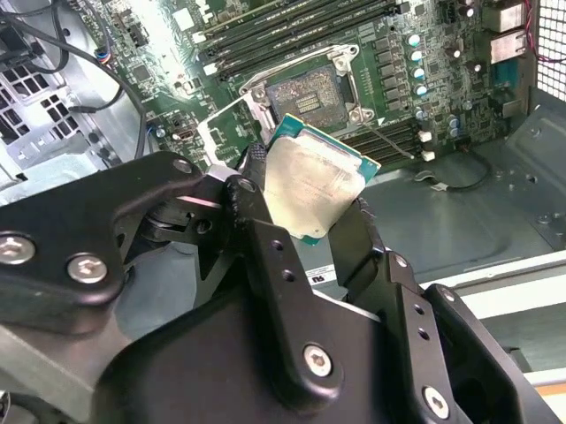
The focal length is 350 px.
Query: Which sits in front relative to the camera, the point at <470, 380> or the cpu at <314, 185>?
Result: The point at <470, 380>.
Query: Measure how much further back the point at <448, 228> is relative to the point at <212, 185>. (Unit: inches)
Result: 5.7 inches.
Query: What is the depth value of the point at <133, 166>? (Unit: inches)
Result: 3.7 inches.
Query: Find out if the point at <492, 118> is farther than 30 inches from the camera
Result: No.
